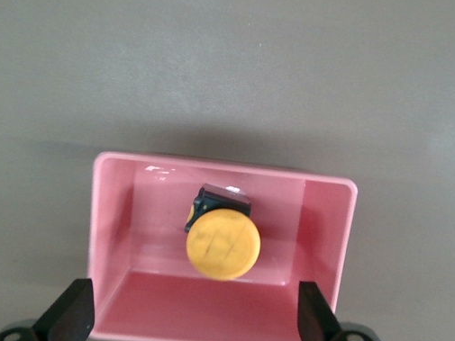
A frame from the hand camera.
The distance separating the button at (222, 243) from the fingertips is 0.028 m.
